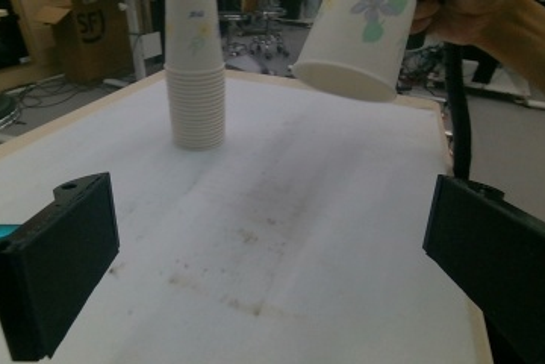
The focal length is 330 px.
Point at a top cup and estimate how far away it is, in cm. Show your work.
Position in the image: (193, 34)
Edges: (165, 35), (218, 35)
Apparent span = 218 − 165 = 53 px
True span ≈ 5.8 cm
Distance from the camera = focal length × true span ÷ apparent span = 330 × 5.8 ÷ 53 = 36.1 cm
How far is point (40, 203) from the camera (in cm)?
32.7
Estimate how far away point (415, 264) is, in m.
0.275
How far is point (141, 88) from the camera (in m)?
0.622
